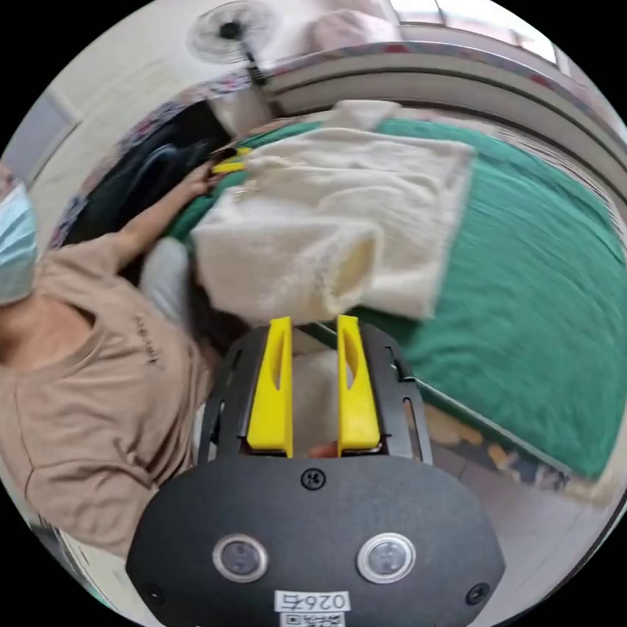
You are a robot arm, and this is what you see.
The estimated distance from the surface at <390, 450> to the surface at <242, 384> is 60 mm.
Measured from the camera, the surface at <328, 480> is 42 mm away.
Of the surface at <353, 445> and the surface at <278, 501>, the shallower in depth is the surface at <278, 501>.
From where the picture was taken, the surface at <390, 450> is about 53 mm away.
